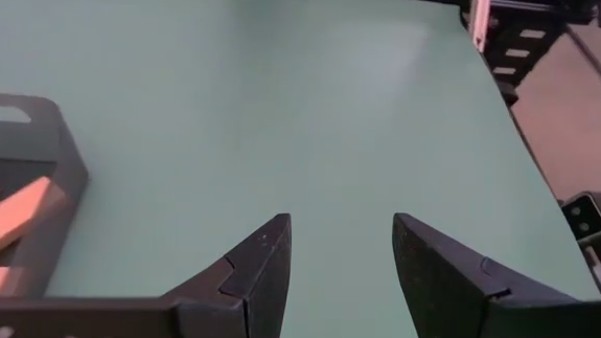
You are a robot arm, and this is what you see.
Question: Give the 3D distance separating the point at 442,119 and the point at 569,129. (Unit: metres)
Answer: 1.484 m

Question: Report the depth value at the point at 442,119. (Unit: metres)
Answer: 0.442 m

Question: What's the distance from my viewpoint to the point at 600,262 in metres?
Answer: 0.332 m

Question: How far from the camera would you say the point at 569,129 is in metres?
Answer: 1.496 m

Question: How far does the point at 218,321 lie from the point of view of this shot in metres?
Answer: 0.047 m

Question: What depth does the camera see the point at 592,42 at in metres?
Answer: 1.928 m

